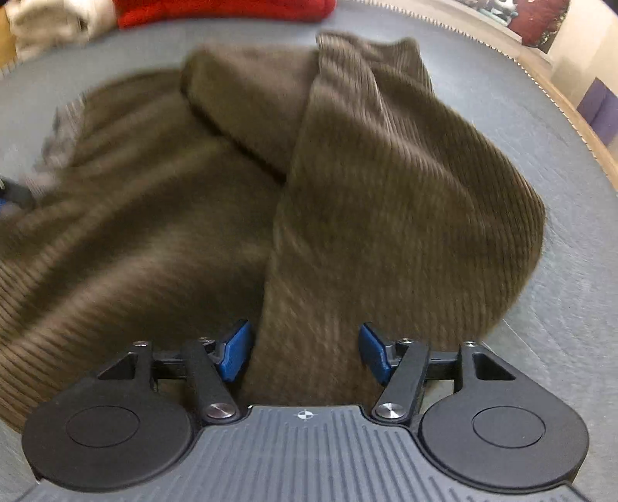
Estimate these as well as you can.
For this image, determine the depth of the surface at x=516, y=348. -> 19 cm.
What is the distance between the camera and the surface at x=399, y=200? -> 14 cm.
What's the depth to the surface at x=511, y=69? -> 72 cm.
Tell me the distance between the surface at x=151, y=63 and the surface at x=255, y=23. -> 31 cm.
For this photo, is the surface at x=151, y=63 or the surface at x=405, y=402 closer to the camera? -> The surface at x=405, y=402.
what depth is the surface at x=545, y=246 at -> 25 cm.
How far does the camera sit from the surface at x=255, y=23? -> 52 cm.
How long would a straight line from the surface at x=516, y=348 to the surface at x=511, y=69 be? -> 117 cm.
